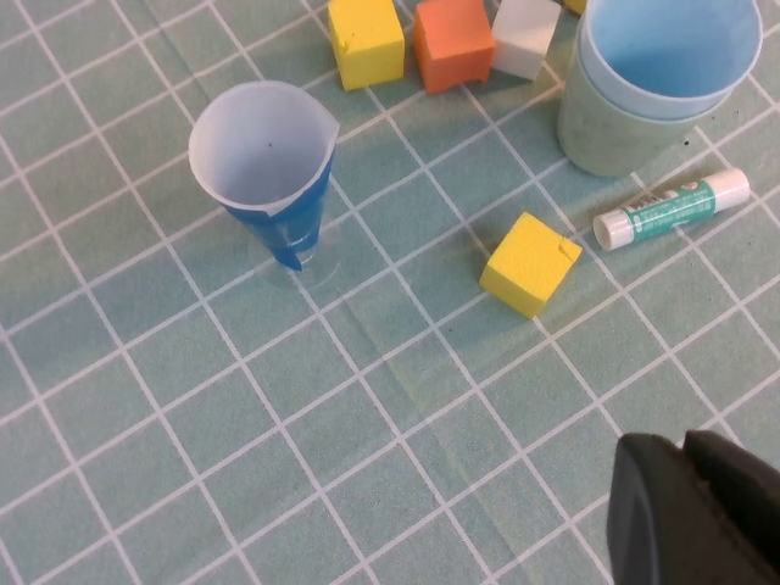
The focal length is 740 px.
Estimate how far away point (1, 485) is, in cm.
37.0
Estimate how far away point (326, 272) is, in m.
0.402
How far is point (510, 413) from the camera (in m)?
0.384
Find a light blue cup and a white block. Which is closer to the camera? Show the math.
Light blue cup: at (263, 139), depth ≈ 32.2 cm
White block: at (524, 24), depth ≈ 41.1 cm
Depths: 32.2 < 41.1
Answer: light blue cup
